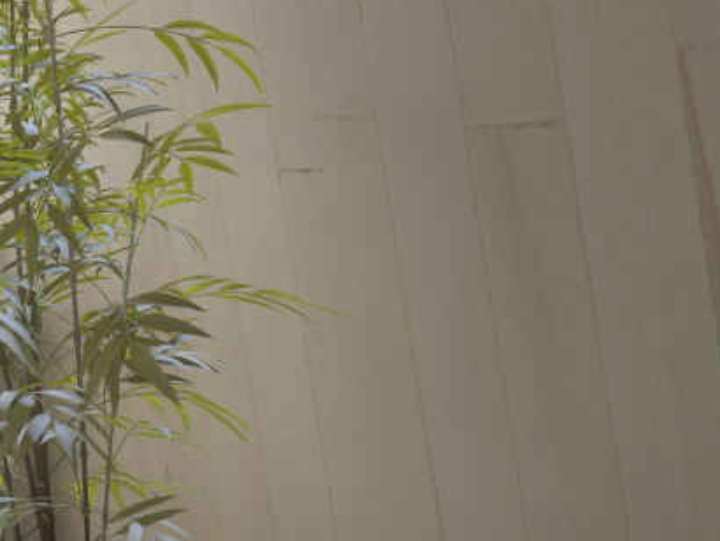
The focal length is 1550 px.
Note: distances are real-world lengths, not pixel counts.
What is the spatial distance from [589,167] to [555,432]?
375mm

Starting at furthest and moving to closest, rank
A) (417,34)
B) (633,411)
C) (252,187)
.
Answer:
(252,187), (417,34), (633,411)

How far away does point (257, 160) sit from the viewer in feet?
8.30

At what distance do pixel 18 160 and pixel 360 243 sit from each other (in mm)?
569

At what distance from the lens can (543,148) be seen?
2.03m

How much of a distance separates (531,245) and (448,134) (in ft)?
0.64

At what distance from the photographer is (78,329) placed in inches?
82.3

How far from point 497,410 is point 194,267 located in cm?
74

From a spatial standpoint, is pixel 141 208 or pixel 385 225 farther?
pixel 385 225

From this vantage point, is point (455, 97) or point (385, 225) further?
point (385, 225)

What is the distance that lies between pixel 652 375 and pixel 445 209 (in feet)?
1.26

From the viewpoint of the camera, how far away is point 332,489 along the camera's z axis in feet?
8.43

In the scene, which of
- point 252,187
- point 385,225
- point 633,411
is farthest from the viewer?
point 252,187

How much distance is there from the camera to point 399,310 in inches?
91.8

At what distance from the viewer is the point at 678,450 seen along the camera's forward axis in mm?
1978

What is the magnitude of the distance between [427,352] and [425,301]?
8 cm

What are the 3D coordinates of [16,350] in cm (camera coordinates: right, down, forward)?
(-40, 10, 181)

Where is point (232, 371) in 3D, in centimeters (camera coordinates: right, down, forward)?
(-22, 17, 273)

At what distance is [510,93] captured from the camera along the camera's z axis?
6.74 ft

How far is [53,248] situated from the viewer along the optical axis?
2247 mm

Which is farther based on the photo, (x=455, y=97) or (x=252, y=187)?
(x=252, y=187)

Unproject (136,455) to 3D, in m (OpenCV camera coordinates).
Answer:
(-0.44, 0.36, 3.07)

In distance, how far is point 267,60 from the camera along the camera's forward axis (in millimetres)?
2448
